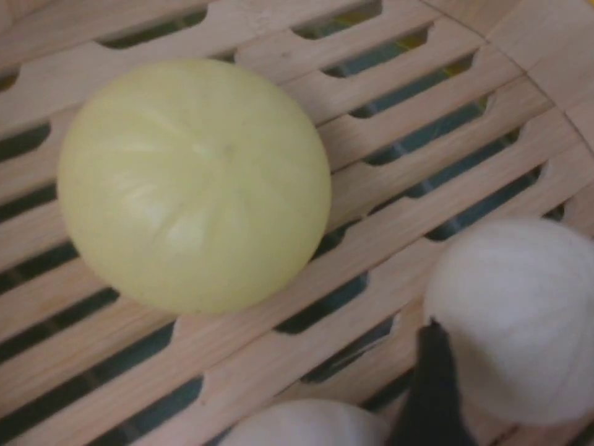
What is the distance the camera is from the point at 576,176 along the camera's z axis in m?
0.175

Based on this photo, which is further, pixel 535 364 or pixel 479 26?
pixel 479 26

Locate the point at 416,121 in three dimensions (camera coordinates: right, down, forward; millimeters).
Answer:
(36, -30, 166)

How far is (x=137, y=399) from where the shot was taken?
5.18 inches

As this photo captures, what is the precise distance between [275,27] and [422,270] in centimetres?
8.0

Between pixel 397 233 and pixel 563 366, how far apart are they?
55 millimetres

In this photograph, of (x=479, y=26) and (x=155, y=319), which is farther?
(x=479, y=26)

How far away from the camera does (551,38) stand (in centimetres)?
16.3

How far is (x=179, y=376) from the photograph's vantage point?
0.135 metres

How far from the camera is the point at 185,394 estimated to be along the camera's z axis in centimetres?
13.7

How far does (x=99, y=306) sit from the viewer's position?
5.39 inches

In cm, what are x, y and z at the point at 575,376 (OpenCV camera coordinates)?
(6.1, 3.4, 11.8)

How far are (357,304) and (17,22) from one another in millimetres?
108

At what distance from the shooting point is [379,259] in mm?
152

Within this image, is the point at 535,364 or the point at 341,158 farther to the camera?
the point at 341,158

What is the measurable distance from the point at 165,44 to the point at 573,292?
0.388ft

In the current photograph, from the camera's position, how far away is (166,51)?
0.496 feet

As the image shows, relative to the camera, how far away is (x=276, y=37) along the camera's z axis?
162 mm

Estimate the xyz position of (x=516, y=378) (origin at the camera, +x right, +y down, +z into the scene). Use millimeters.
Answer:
(49, 35, 122)

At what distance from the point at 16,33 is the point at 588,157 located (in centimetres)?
16.8

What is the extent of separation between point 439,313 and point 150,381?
0.071 m
